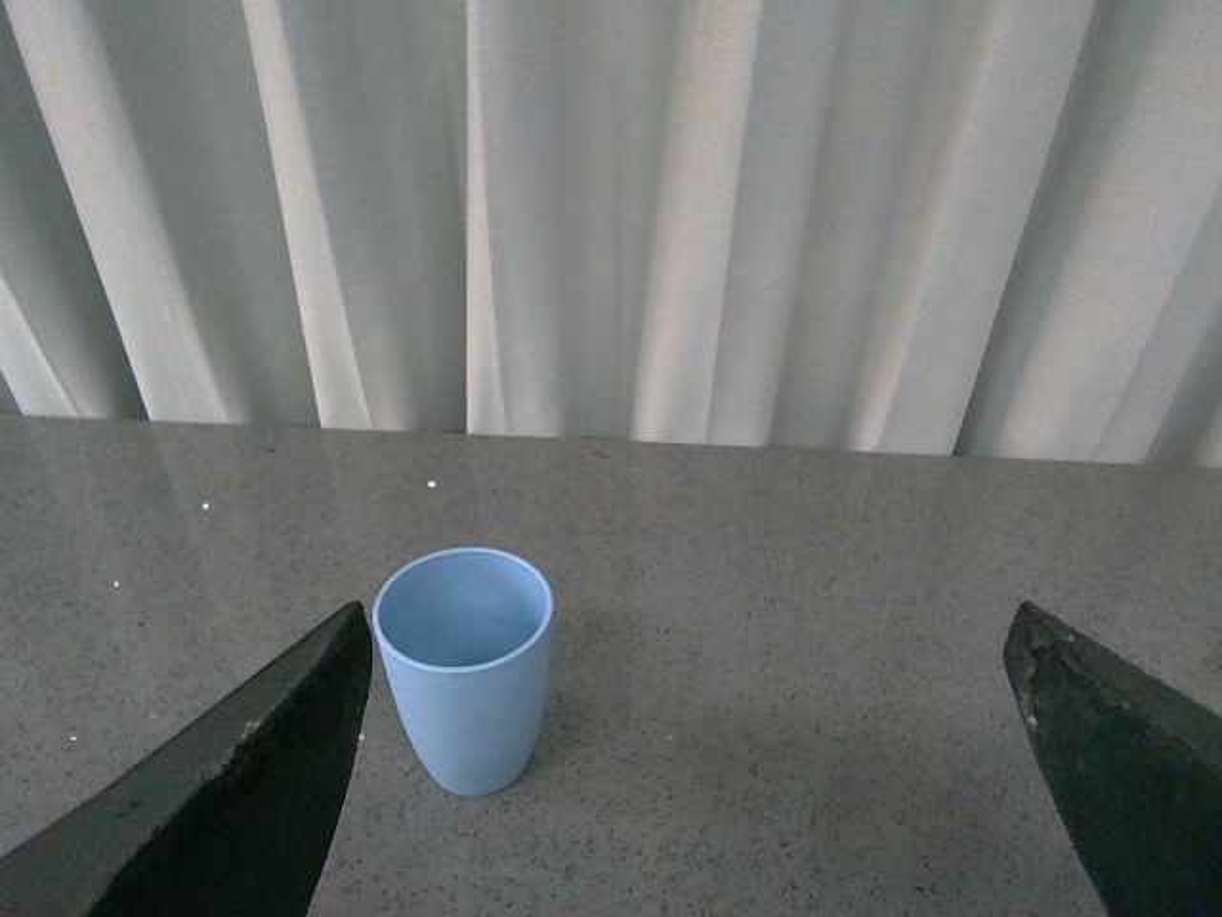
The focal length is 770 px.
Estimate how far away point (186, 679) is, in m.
0.436
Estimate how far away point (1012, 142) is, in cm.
52.3
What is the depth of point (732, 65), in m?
0.497
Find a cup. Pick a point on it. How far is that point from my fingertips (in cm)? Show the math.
Where the fingertips would meet: at (676, 630), depth ≈ 10.2 cm
Cup: at (464, 612), depth ≈ 38.7 cm
Forward = object depth − fingertip depth = 38.7 − 10.2 = 28.5 cm
Right of the fingertips ≈ -8.2 cm
Down from the fingertips ≈ 5.1 cm
Distance = √(forward² + right² + down²) = √(28.5² + (-8.2)² + 5.1²) = 30.1 cm
